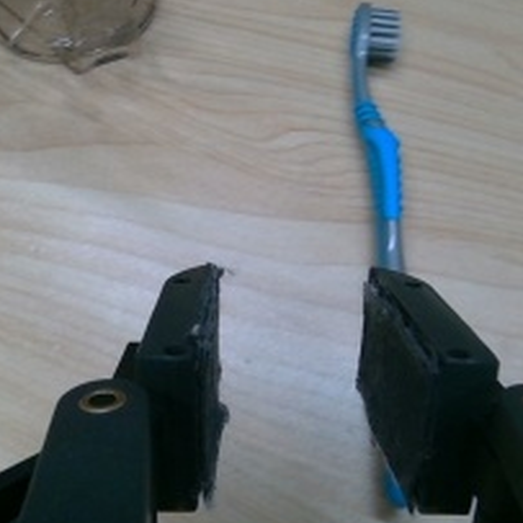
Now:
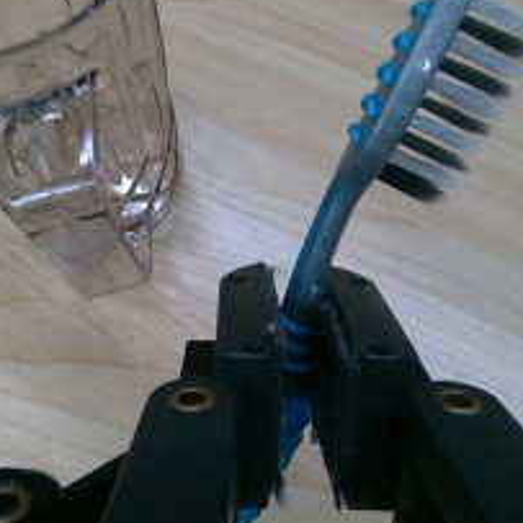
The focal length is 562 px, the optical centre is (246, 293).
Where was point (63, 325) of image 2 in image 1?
[53, 119]
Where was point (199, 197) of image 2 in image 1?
[178, 16]
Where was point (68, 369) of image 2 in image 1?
[61, 151]
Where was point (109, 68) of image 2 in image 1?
out of view
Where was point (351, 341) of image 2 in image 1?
on the gripper
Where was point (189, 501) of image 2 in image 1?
on the gripper
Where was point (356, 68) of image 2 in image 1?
out of view
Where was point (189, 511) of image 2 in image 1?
on the gripper
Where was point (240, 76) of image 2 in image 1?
out of view
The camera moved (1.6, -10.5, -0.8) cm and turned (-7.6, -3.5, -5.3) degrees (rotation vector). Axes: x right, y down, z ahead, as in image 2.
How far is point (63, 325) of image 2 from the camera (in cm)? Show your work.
Same point in image 1: (53, 119)
Lens distortion: small
With the camera's turn undone = (53, 119) rotated by (7.6, 3.5, 5.3) degrees = (102, 21)
Disparity in y = 21 - 325 = -304 px
Pixels from centre = 21 - 293 = -272 px
Depth = (focal length · move down - pixels from centre · move ahead) / disparity = (562 · (-10.5) - (-272) · (-0.8)) / (-304) = (-5901 - 217.6) / (-304) = -6118.6 / (-304) = 20.1 cm
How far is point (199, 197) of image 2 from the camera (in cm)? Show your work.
Same point in image 1: (178, 16)
Lens distortion: small
With the camera's turn undone = (178, 16) rotated by (7.6, 3.5, 5.3) degrees = (240, -86)
Disparity in y = -86 - 197 = -283 px
Pixels from centre = -86 - 293 = -379 px
Depth = (focal length · move down - pixels from centre · move ahead) / disparity = (562 · (-10.5) - (-379) · (-0.8)) / (-283) = (-5901 - 303.2) / (-283) = -6204.2 / (-283) = 21.9 cm
